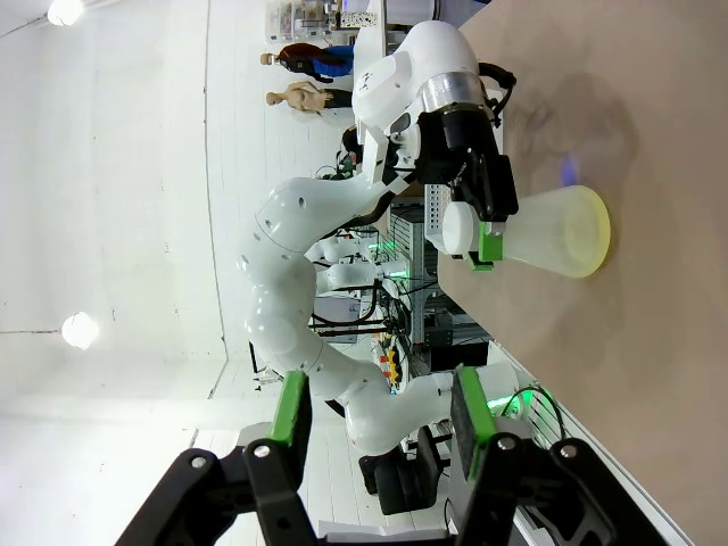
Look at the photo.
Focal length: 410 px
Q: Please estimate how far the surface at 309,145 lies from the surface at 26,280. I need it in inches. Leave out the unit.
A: 142.8
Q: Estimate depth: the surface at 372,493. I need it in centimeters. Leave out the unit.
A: 262.3
